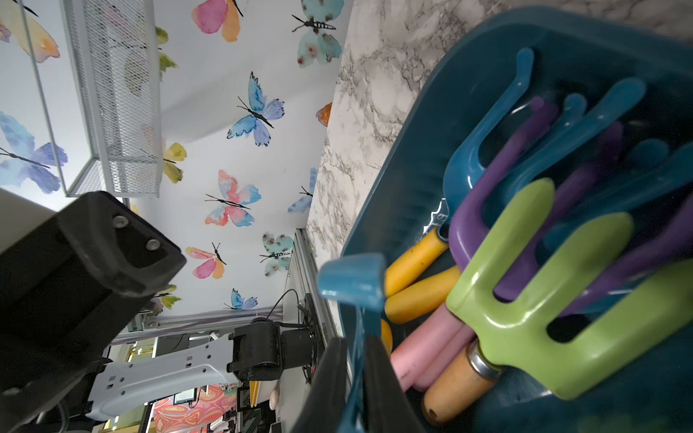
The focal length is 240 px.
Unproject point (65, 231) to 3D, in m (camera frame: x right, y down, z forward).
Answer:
(-0.132, 0.007, 0.113)

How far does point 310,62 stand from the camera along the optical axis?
51.7 cm

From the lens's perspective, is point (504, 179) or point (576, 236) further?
point (504, 179)

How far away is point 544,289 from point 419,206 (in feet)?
0.37

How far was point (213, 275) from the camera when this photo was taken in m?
0.69

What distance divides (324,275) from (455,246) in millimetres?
95

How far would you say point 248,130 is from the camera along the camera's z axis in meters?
0.54

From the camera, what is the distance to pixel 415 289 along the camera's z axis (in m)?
0.20

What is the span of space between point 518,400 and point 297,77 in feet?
1.89

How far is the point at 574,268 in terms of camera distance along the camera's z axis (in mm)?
105

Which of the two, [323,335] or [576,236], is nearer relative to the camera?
[576,236]

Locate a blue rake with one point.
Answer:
(352, 277)

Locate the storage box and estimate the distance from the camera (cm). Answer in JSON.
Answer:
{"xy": [404, 180], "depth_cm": 19.0}

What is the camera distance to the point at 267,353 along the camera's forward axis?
0.41m

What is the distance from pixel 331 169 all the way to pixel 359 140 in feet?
0.39

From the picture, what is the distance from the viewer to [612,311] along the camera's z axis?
10.2cm

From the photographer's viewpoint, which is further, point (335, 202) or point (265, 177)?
point (265, 177)

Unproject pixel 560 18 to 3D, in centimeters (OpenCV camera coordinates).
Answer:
(7.5, -6.5, 8.6)

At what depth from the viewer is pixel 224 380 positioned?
385 millimetres
